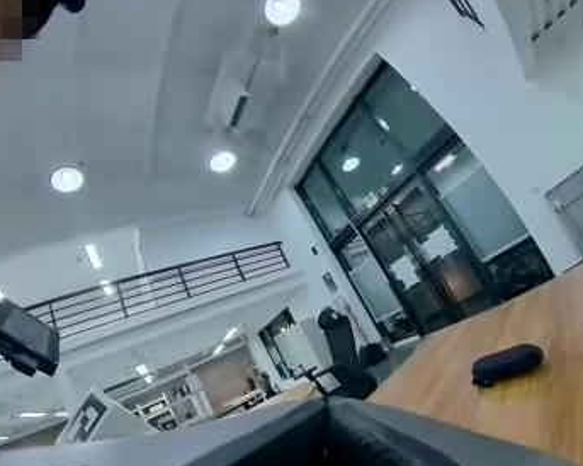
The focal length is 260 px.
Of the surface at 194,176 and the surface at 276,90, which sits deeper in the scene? The surface at 194,176.
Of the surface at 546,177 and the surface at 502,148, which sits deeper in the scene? The surface at 502,148.
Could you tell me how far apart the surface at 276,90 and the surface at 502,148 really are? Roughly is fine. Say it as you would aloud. Three hundred fifty centimetres.
